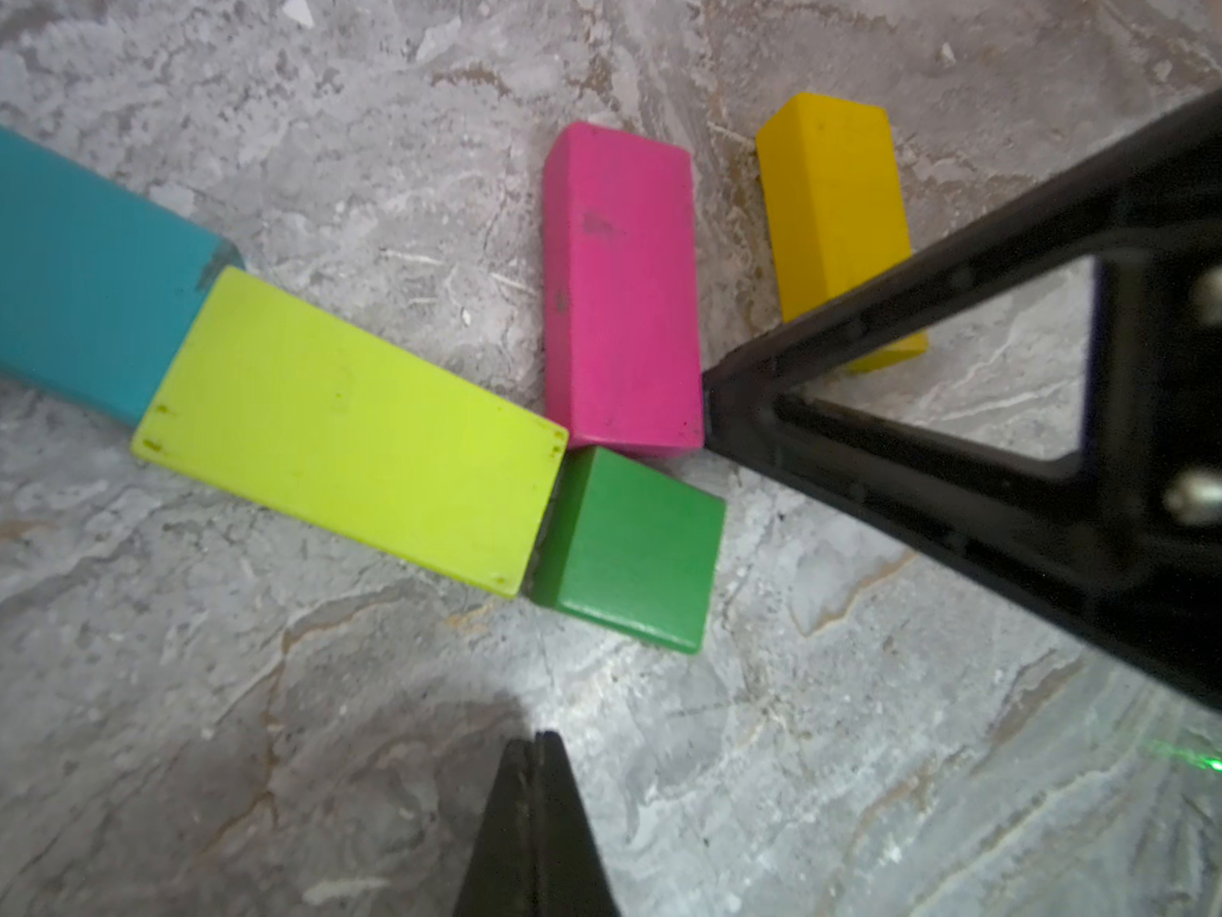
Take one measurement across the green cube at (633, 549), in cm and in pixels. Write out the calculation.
True span ≈ 2.8 cm
Opposite edges: (607, 628), (660, 473)
Span in the image = √((660 - 607)² + (628 - 473)²) = 164 px
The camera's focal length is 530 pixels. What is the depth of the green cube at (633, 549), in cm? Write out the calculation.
Distance from the camera = focal length · true span / span in the image = 530 · 2.8 / 164 = 9.0 cm
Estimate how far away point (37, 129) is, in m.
0.08
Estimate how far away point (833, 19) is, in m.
0.15
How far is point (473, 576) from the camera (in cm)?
8.4
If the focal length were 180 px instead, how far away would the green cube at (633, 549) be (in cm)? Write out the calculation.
Distance from the camera = focal length · true span / span in the image = 180 · 2.8 / 164 = 3.1 cm
